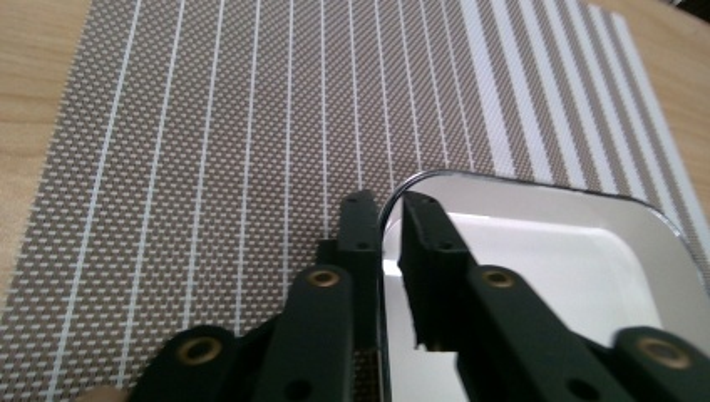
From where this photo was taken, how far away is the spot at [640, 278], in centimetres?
Around 16.1 cm.
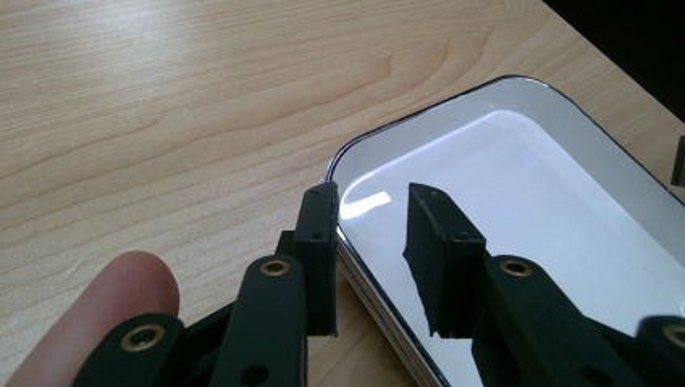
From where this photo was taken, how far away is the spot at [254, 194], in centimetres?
Around 14.2 cm.
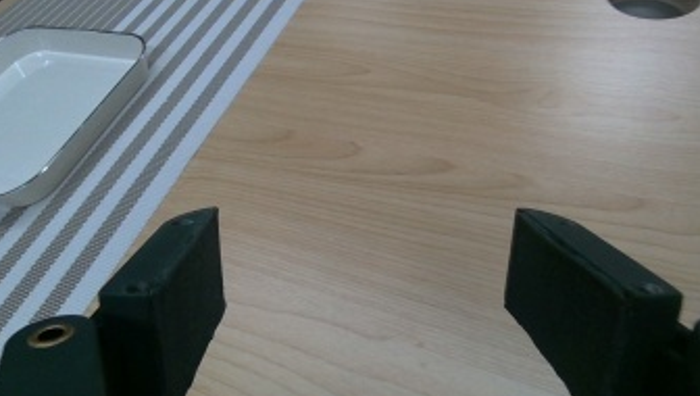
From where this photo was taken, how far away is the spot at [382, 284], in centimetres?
Around 19.2 cm.
